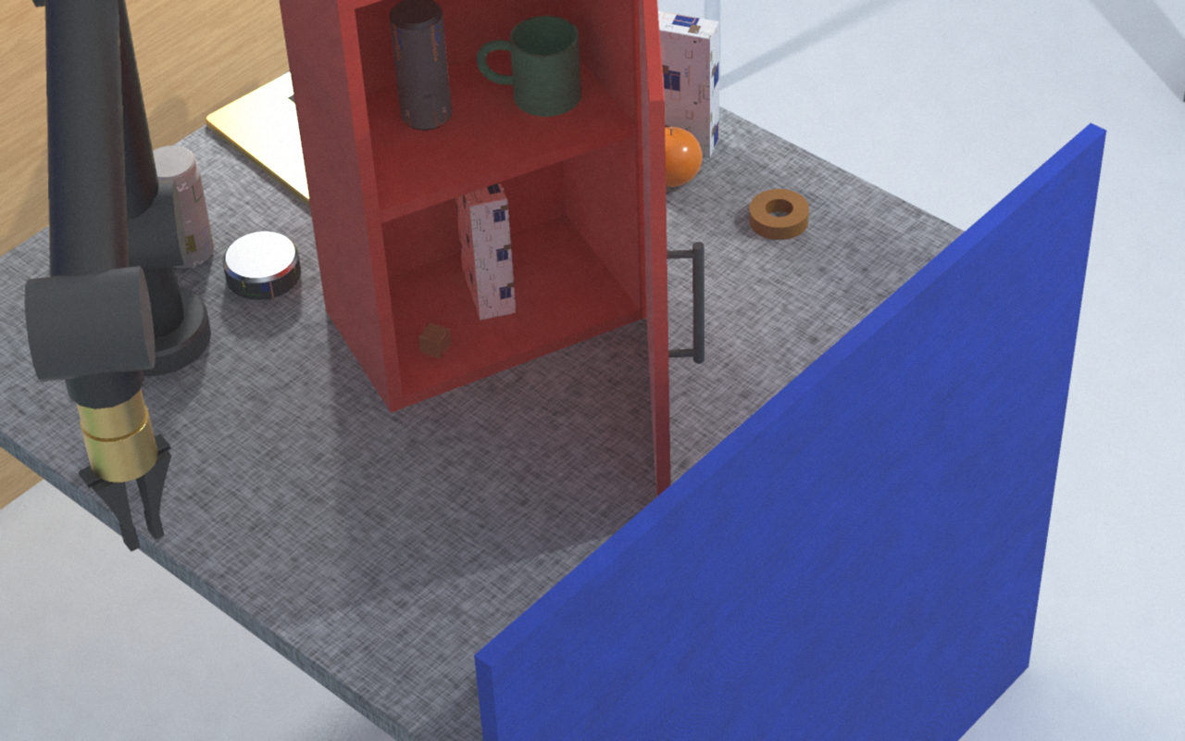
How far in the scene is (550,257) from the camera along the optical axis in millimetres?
2726

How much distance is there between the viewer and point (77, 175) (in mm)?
2180

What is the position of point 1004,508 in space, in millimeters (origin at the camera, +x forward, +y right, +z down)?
(2819, 479, 161)

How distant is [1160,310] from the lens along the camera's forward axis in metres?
3.633

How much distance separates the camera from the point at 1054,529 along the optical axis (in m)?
3.327

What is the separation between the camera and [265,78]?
3.430 metres

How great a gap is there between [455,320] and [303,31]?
427 mm

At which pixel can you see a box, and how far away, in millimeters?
(487, 250), 2589 millimeters

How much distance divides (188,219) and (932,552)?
2.988 ft

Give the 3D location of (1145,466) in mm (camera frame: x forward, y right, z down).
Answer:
(3406, 778, 135)

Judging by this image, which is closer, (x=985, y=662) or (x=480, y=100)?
(x=480, y=100)

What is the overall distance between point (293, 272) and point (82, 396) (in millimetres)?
588

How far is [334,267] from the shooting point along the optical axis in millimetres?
2584

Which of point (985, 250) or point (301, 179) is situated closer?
point (985, 250)

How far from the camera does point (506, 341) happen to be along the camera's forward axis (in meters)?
2.630

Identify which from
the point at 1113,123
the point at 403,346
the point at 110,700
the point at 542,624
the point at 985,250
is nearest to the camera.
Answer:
the point at 542,624

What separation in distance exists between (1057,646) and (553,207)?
95.2 cm

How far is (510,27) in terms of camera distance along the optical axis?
2.564 metres
